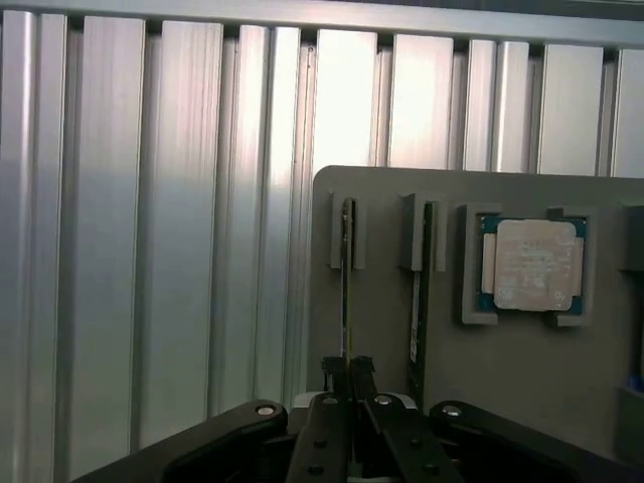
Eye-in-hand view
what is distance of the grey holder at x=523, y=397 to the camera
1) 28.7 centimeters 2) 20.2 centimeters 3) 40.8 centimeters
2) 20.2 centimeters

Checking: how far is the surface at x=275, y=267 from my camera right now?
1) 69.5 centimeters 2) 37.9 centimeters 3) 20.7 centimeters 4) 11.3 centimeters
3) 20.7 centimeters

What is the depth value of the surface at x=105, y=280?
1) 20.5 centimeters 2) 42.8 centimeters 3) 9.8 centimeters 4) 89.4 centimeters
1) 20.5 centimeters

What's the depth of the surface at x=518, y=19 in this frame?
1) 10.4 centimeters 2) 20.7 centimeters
2) 20.7 centimeters

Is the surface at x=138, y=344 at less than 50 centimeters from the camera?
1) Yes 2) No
1) Yes

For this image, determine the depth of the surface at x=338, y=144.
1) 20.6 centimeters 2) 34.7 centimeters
1) 20.6 centimeters

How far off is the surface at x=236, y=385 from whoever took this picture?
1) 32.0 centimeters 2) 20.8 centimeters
2) 20.8 centimeters

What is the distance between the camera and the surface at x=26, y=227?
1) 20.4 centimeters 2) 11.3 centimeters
1) 20.4 centimeters

